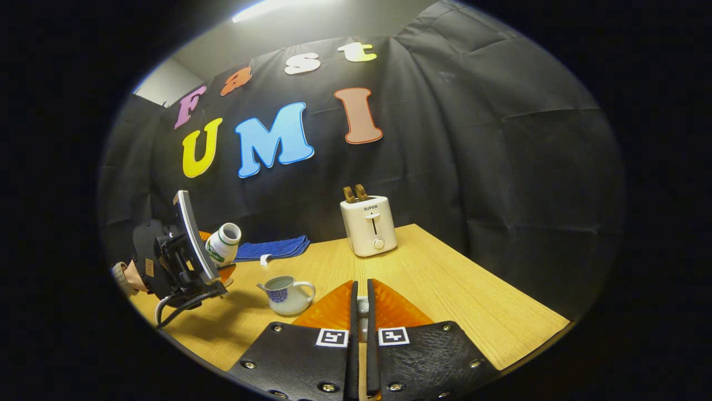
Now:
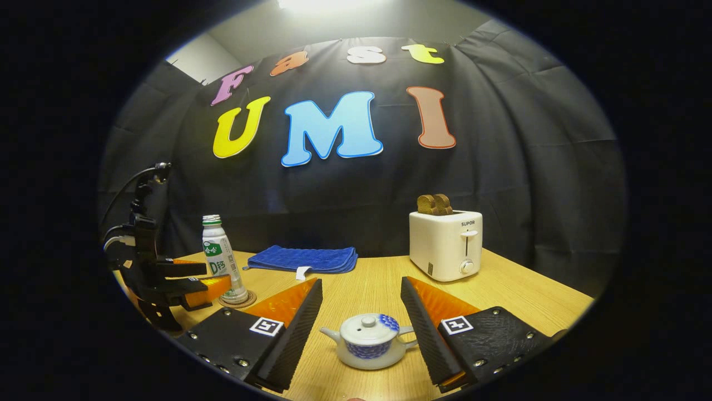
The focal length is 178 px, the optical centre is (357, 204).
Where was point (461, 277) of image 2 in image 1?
[378, 252]
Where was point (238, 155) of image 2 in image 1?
[204, 173]
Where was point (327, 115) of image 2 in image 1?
[268, 129]
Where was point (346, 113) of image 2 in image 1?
[283, 125]
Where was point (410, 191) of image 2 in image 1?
[343, 183]
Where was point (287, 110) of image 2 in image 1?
[237, 128]
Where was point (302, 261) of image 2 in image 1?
[265, 251]
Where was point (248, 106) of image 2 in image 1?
[205, 128]
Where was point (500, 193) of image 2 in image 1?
[429, 175]
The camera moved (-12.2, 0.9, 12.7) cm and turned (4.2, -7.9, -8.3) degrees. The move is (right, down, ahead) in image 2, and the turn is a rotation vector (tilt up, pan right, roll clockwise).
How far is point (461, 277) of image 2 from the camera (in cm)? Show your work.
In image 1: (378, 252)
Lens distortion: too large to triangulate
Depth ≈ 28.8 cm
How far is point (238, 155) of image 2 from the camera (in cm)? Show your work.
In image 1: (204, 173)
Lens distortion: too large to triangulate
Depth ≈ 56.5 cm
